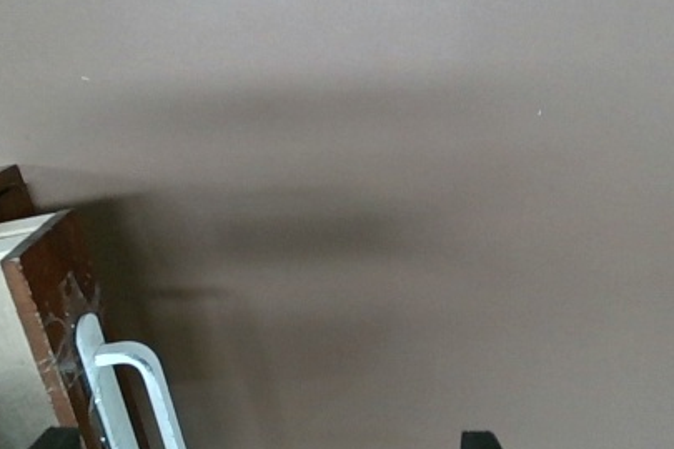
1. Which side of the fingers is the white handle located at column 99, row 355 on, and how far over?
Left by 10.5 cm
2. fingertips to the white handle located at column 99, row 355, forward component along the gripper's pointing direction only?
About 18.4 cm
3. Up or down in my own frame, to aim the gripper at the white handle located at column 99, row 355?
Down
